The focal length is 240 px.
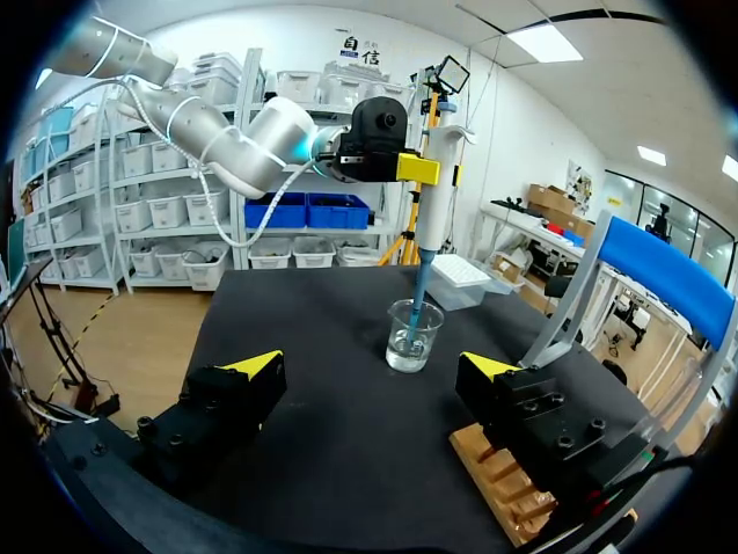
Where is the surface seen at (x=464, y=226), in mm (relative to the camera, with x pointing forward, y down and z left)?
(2653, -583, -1104)

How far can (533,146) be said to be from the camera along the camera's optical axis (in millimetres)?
2420

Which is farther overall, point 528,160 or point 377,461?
point 528,160

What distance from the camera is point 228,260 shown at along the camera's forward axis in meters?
1.625

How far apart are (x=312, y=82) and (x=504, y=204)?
1.984 meters

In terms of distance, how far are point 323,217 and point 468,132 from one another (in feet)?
4.832

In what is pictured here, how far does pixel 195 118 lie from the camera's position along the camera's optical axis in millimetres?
259

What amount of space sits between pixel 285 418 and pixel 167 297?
196.1 cm

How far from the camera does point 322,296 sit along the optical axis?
45.6cm

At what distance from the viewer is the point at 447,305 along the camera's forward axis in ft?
1.489

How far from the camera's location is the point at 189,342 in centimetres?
114.8

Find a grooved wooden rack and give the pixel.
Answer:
(496, 474)

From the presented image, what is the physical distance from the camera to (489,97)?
6.493 ft

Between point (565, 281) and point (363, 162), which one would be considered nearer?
point (363, 162)

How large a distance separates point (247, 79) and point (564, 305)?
72.29 inches

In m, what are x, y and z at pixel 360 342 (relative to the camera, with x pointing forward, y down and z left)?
(0.356, 0.098, 0.012)

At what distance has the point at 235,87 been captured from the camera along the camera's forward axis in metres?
1.194

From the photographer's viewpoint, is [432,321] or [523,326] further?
[523,326]
